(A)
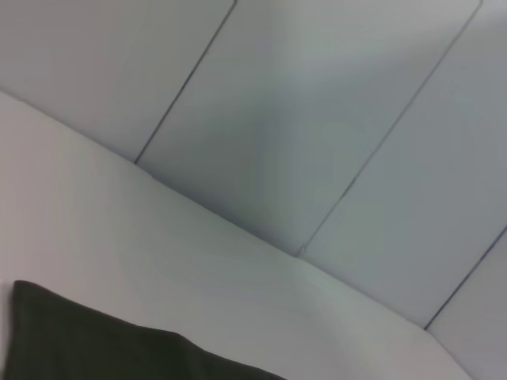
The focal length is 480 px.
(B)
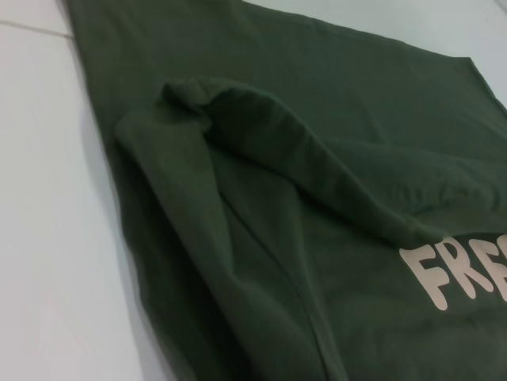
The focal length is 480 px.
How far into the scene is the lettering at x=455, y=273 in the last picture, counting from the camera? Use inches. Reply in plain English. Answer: Somewhere near 12.3 inches.
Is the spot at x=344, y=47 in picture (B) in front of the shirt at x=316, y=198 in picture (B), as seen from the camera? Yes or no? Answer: No.
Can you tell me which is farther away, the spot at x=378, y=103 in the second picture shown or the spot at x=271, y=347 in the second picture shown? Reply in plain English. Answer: The spot at x=378, y=103 in the second picture shown is farther.
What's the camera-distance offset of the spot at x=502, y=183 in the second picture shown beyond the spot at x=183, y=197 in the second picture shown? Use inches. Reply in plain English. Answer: Around 7.8 inches deeper.
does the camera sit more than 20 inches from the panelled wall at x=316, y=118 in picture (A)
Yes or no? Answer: Yes.
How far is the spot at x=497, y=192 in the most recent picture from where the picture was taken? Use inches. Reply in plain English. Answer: I'd say 16.1 inches.
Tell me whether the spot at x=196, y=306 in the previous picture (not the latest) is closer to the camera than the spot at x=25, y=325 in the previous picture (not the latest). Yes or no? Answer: No.
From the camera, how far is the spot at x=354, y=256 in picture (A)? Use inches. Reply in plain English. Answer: Roughly 37.5 inches.
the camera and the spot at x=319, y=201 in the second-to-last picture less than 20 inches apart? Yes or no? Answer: No.
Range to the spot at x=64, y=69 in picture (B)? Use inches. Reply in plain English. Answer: Somewhere near 10.7 inches.
